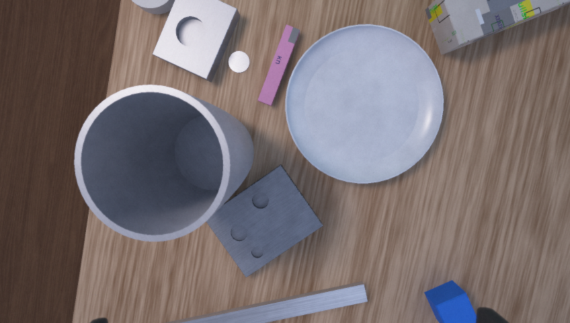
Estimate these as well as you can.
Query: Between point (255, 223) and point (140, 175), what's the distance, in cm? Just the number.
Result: 13.7
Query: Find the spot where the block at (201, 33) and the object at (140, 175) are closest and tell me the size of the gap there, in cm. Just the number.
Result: 3.0
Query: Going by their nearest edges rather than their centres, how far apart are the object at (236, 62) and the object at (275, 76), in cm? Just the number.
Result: 2.4
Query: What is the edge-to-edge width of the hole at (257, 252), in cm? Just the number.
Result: 1.3
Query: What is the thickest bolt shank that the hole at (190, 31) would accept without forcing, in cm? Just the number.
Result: 3.1
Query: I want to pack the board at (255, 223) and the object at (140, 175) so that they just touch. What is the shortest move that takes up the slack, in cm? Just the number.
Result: 0.8
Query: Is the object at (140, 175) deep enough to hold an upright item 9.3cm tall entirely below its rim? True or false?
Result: true
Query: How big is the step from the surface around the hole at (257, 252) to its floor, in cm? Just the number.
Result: 0.4
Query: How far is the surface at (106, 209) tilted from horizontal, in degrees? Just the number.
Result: 90
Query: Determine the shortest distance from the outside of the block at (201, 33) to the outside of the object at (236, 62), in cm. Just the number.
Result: 0.8
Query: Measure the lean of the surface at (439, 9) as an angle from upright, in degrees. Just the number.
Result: 0
